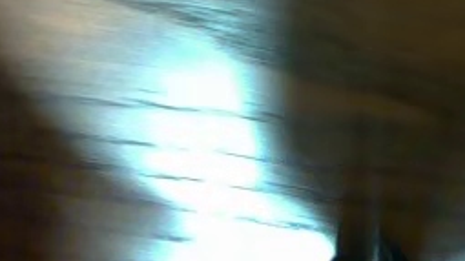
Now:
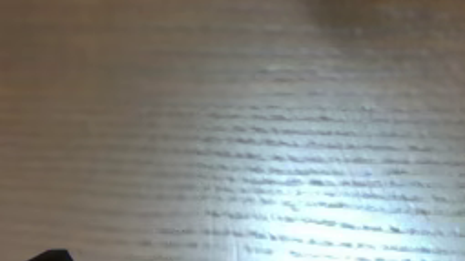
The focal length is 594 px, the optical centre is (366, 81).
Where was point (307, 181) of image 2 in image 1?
out of view
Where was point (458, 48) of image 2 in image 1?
out of view
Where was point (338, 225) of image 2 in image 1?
out of view
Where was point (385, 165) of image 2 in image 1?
out of view
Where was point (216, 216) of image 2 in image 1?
out of view
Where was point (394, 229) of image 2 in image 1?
out of view
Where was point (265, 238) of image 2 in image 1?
out of view
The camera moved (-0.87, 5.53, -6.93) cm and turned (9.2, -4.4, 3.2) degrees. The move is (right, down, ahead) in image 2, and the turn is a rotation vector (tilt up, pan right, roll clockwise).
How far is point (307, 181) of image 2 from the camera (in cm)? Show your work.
Match in image 1: out of view, so can't triangulate
Estimated depth ≈ 17.2 cm
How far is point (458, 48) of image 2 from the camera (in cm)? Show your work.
Match in image 1: out of view, so can't triangulate
Estimated depth ≈ 15.8 cm
